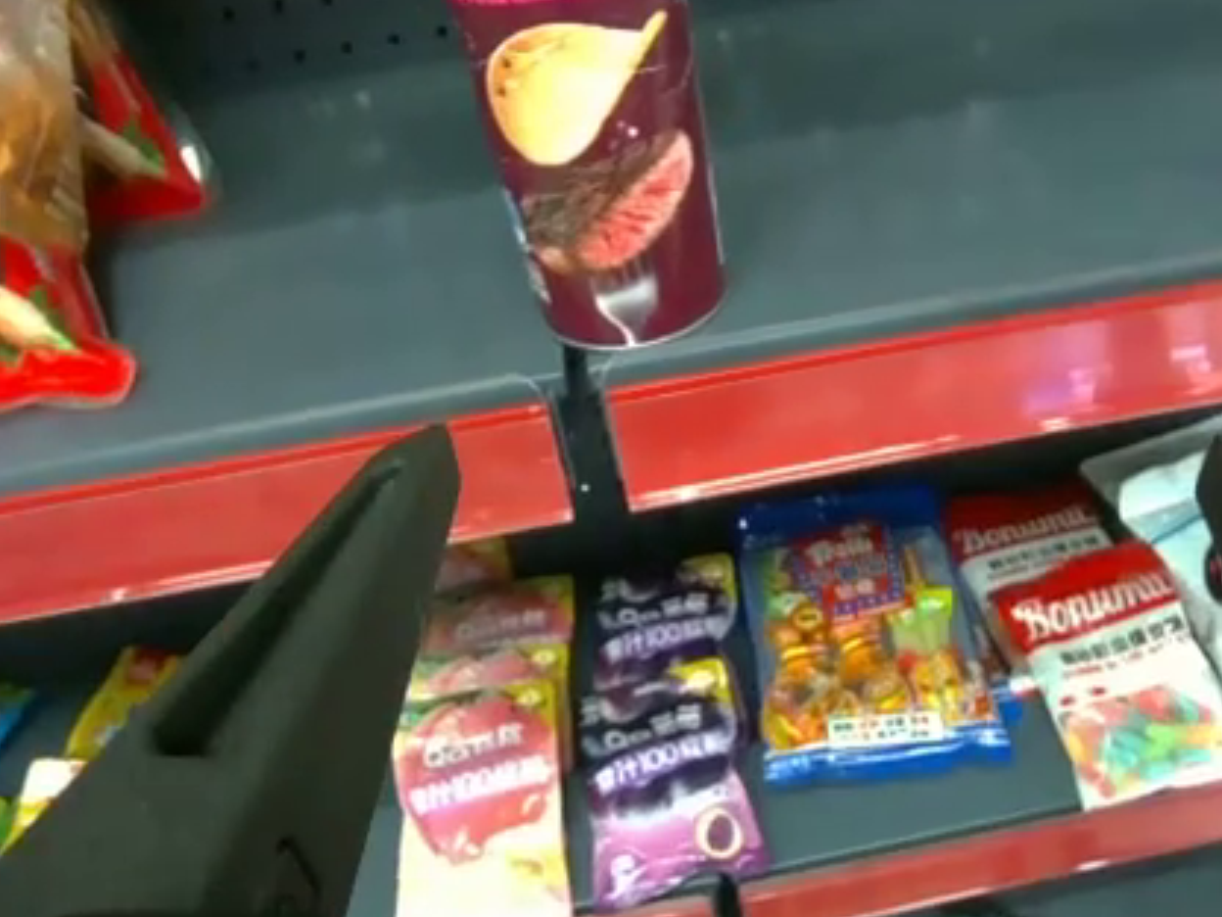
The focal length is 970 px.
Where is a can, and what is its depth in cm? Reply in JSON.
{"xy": [577, 33], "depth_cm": 24.8}
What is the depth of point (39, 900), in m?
0.066
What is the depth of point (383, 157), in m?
0.432
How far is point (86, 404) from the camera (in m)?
0.325
